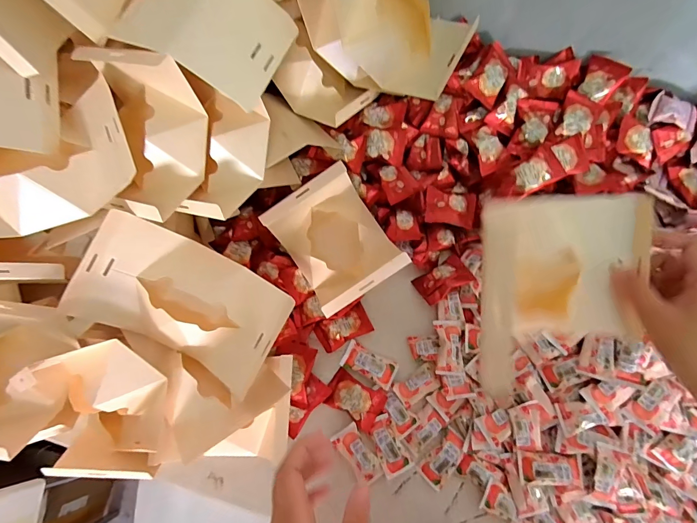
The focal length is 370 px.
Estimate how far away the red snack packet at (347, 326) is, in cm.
53.5
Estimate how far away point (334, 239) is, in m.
0.454
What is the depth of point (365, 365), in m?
0.519
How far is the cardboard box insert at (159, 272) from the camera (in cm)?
42.7
